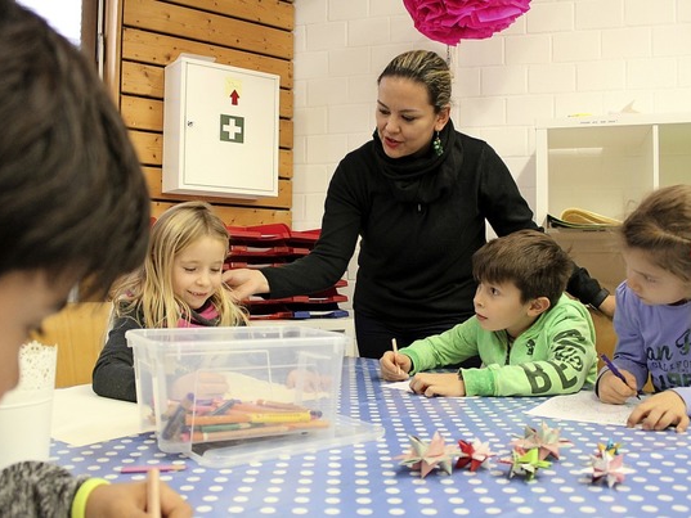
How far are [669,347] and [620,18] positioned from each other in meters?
1.83

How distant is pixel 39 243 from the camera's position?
0.40 meters

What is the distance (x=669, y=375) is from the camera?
1.38 m

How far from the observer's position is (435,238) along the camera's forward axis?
188 cm

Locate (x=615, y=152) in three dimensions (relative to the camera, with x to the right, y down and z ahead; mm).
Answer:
(1006, -398, 2802)

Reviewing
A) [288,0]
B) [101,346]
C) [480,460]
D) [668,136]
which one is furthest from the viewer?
[288,0]

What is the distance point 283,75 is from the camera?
10.6 feet

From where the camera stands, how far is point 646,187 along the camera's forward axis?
255 centimetres

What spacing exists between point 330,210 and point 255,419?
1139 millimetres

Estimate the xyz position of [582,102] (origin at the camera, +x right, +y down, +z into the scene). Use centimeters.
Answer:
(90, -59, 285)

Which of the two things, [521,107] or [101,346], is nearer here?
[101,346]

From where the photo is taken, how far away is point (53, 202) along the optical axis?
0.40 meters

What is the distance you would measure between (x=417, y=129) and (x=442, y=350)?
0.54 meters

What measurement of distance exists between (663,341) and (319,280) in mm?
865

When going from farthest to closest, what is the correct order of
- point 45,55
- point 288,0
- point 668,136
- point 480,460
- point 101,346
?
point 288,0 → point 668,136 → point 101,346 → point 480,460 → point 45,55

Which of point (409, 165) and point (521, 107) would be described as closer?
point (409, 165)

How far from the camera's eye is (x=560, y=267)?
1.59 m

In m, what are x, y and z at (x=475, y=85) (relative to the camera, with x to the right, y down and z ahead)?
(0.51, -0.69, 2.97)

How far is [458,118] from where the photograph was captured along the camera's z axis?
9.80ft

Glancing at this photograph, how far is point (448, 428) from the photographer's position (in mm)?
1025

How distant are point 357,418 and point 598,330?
4.13 feet

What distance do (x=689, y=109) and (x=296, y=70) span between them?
1.57 meters

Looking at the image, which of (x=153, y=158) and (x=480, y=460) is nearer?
(x=480, y=460)
